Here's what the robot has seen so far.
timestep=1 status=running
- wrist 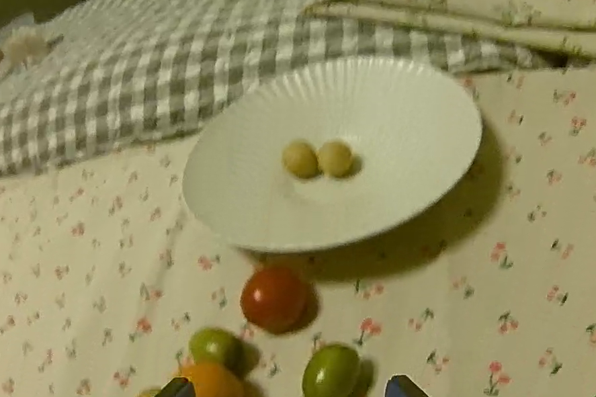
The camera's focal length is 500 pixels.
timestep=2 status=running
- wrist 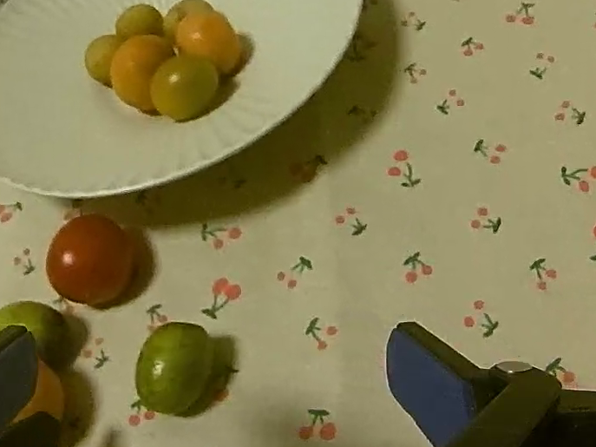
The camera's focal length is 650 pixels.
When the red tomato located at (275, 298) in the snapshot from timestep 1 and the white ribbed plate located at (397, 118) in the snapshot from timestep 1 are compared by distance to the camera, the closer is the red tomato.
